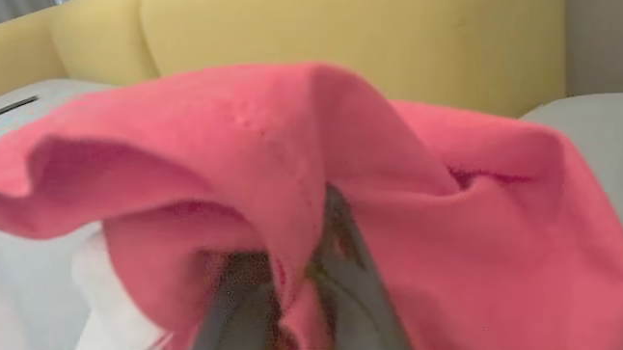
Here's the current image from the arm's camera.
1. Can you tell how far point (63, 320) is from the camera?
About 0.508 m
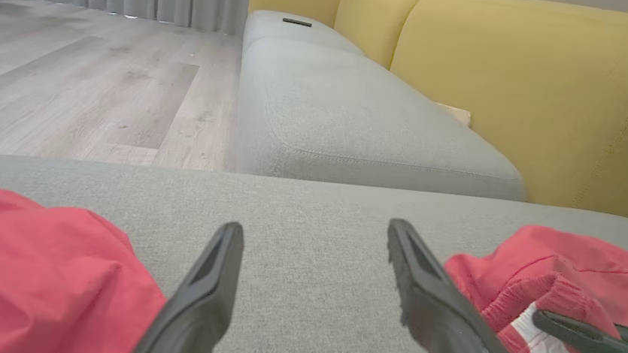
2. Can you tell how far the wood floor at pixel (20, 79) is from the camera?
About 1.492 m
